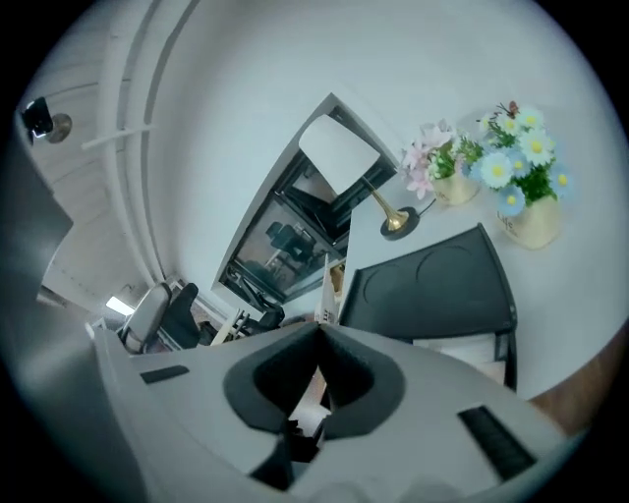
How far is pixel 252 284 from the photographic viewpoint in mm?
2448

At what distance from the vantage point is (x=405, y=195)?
0.520 metres

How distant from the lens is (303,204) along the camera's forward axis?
150.2 cm

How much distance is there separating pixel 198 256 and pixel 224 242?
3.017ft

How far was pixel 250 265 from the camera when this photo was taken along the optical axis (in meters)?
2.380

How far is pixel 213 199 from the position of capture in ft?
4.114

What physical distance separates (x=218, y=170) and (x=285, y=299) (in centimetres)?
227.8

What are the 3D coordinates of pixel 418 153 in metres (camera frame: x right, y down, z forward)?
(0.215, -0.199, 0.243)

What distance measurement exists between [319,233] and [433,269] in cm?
134.5

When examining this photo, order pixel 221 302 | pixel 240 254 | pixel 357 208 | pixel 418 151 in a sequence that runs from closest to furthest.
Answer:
pixel 418 151 → pixel 357 208 → pixel 240 254 → pixel 221 302

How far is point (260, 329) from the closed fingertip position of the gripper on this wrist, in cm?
169.4

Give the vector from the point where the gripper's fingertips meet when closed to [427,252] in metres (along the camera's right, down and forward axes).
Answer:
(0.183, -0.045, 0.095)

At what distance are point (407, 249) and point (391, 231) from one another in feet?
0.288

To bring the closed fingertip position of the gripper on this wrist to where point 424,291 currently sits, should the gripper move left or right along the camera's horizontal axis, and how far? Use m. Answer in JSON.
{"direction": "right", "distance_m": 0.152}

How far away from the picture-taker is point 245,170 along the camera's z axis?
1.011m

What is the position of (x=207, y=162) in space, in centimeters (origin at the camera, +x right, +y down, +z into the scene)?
(-94.7, -75.3, 102.1)

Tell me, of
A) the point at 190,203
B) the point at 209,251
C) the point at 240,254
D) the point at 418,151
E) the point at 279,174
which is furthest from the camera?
the point at 240,254

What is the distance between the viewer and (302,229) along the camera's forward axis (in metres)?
1.731

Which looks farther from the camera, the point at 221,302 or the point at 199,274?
the point at 221,302

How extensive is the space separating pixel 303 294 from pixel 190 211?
6.407 feet

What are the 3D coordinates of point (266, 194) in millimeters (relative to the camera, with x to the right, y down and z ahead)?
(-474, -526, 1348)

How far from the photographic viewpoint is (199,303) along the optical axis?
297.9 centimetres

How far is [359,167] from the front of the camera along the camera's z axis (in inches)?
12.19

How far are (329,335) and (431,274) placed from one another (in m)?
0.177

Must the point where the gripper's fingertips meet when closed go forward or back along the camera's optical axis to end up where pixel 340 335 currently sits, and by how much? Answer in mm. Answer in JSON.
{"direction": "back", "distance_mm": 25}

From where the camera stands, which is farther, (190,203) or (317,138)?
(190,203)

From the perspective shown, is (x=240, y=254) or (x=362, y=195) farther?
(x=240, y=254)
